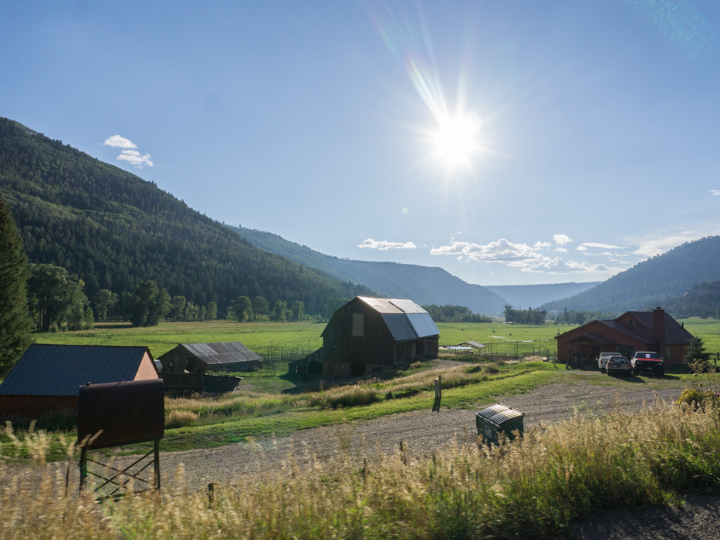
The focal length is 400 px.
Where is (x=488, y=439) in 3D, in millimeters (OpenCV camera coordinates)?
(2932, 3863, 9154)

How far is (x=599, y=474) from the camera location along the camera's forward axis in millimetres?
5318

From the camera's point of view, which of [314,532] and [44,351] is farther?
[44,351]

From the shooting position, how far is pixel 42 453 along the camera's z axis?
3.82 meters

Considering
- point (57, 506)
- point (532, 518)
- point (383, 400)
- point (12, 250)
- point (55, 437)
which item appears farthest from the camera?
point (12, 250)

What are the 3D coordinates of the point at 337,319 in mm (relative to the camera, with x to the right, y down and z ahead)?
(-2433, 5545, 44452)

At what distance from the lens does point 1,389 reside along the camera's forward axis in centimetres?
2151

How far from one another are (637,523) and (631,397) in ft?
54.1

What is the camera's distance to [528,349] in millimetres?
65293

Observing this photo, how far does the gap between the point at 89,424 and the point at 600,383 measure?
26481mm

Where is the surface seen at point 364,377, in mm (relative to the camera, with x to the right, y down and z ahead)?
(483, 10781, 40228)

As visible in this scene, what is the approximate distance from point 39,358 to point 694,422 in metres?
29.3

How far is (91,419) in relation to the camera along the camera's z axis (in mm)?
7482

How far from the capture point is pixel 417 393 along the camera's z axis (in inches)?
912

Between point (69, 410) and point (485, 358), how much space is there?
40.1 m

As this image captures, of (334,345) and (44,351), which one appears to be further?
(334,345)

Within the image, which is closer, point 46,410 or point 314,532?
point 314,532

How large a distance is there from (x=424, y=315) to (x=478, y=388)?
30.1 meters

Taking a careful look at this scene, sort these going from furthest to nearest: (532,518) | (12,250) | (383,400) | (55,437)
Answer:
1. (12,250)
2. (383,400)
3. (55,437)
4. (532,518)

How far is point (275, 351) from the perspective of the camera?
62819 mm

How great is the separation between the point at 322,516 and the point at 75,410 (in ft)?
74.2

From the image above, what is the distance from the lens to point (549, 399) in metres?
19.2

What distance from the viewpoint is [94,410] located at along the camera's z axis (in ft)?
24.7
